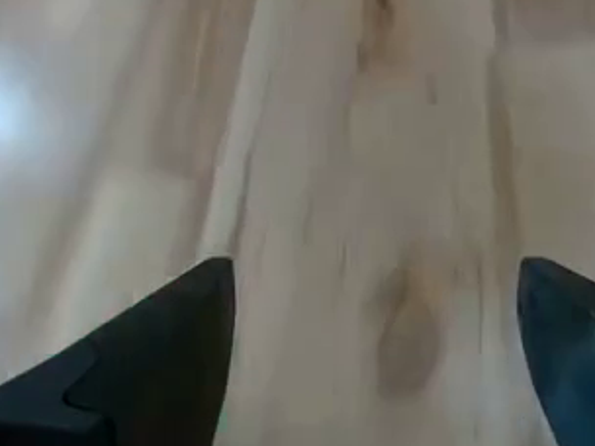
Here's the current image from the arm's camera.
Operator: Checking: how far is the point at (376,114) from my camera right now in inches?
Robot: 7.5 inches
Operator: I need to know if the point at (539,435) is closer than 4 inches to the camera.
Robot: no
Operator: What is the depth value of the point at (433,323) in inches?
Robot: 6.1 inches
Operator: I'd like the distance from the camera to the point at (42,251). (Unit: inches)
Robot: 7.9 inches
Operator: What's the range from the camera to the point at (574,335) in inches?
Robot: 3.4 inches
Operator: hey which is further back, the point at (55,249) or the point at (327,392)
Robot: the point at (55,249)
Operator: How much distance lies between the point at (376,114) and the point at (42,251), point to point in inches?
Robot: 4.4 inches
